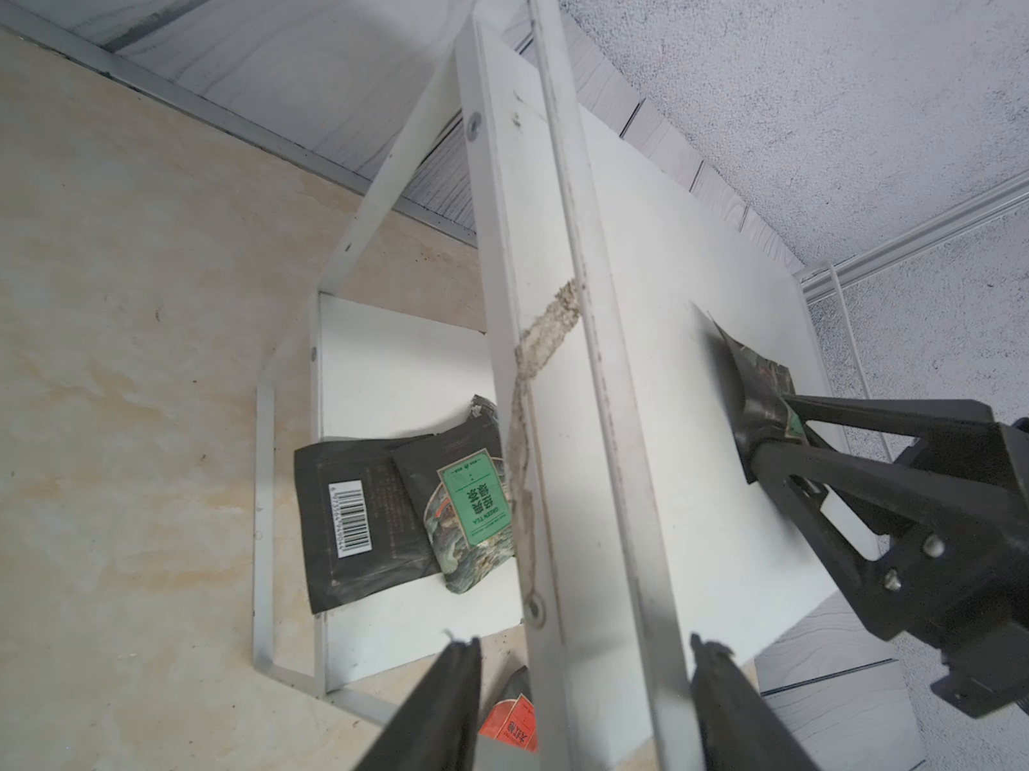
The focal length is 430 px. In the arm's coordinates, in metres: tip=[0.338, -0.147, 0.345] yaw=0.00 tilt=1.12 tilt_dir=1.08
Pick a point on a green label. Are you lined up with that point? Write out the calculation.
Green label: pixel (471, 480)
Spot straight below the gripper: (570, 653)
Error right in the image ≈ 0.062 m (measured in the arm's xy plane; from this camera angle, the point appears left of the landing spot)
Error up in the image ≈ 0.083 m
Image right, in the arm's axes = (cos(yaw), sin(yaw)) = (cos(0.00), sin(0.00)) = (1.000, 0.000)
Image up, in the arm's axes = (-sin(yaw), cos(yaw)) = (0.000, 1.000)
Move = error right * image right + error up * image up = 0.062 * (1.000, 0.000) + 0.083 * (0.000, 1.000) = (0.062, 0.083) m
Goal = tip + move = (0.338, -0.147) + (0.062, 0.083) = (0.400, -0.064) m
Distance to move = sqrt(0.062^2 + 0.083^2) = 0.104 m
Lined up (within 0.02 m)? 0.104 >= 0.02, so no
